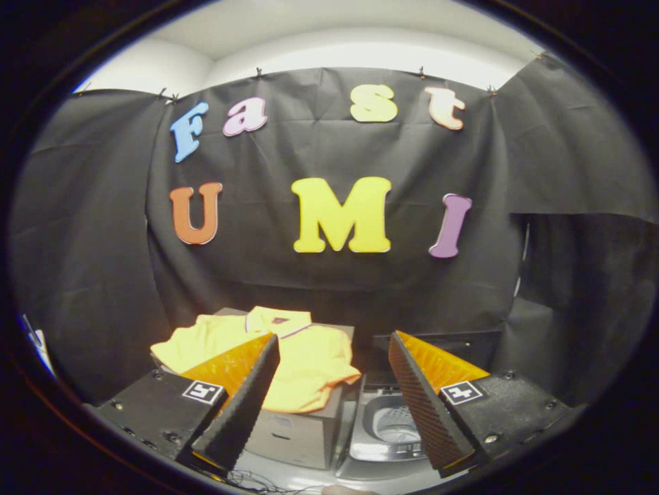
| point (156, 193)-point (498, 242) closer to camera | Point (498, 242) |
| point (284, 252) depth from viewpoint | 0.850 meters |
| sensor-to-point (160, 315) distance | 0.864 meters |
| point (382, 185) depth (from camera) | 0.767 meters |
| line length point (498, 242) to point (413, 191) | 0.443 meters |
